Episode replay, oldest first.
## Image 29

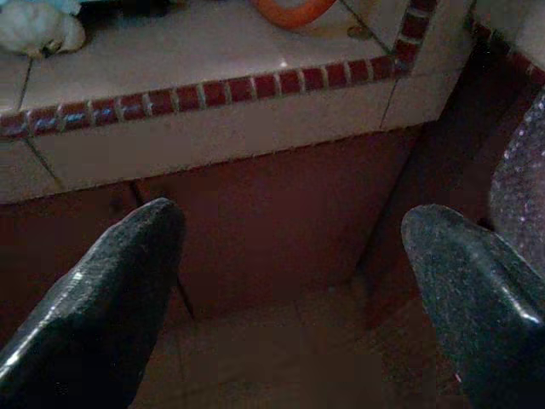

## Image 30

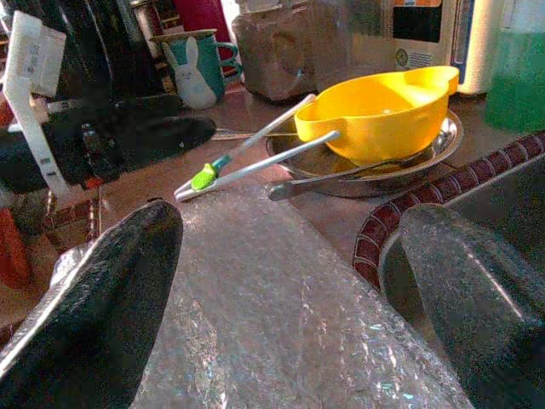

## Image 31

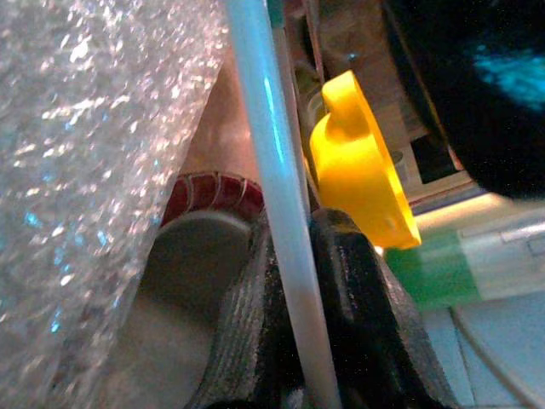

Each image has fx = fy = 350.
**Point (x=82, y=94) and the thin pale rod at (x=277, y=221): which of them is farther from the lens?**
Point (x=82, y=94) sits farther back.

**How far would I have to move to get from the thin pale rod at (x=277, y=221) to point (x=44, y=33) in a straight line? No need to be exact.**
Approximately 0.09 m.

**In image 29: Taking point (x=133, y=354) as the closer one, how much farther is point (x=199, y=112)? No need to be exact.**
Around 0.19 m deeper.

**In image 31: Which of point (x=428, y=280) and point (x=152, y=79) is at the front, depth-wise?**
Point (x=152, y=79).

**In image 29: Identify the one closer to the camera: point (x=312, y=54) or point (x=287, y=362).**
Should be point (x=312, y=54).

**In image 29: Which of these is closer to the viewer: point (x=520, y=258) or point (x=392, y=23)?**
Point (x=520, y=258), I think.

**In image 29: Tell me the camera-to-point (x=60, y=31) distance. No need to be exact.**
Approximately 0.27 m.

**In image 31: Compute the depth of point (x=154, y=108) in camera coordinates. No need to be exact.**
0.12 m.

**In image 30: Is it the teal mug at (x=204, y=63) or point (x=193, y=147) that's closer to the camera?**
Point (x=193, y=147) is closest.

